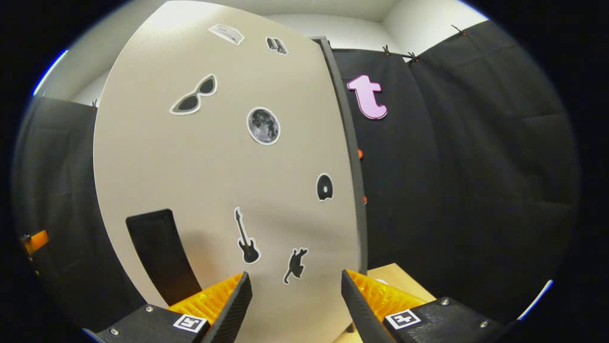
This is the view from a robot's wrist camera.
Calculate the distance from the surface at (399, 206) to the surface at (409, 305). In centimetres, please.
approx 27.3 centimetres

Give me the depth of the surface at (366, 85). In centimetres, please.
Its depth is about 31.4 centimetres.

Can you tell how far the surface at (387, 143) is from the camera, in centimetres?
31.4 centimetres or so.

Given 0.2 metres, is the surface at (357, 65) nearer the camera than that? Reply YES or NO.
NO

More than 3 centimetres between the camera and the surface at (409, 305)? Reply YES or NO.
YES

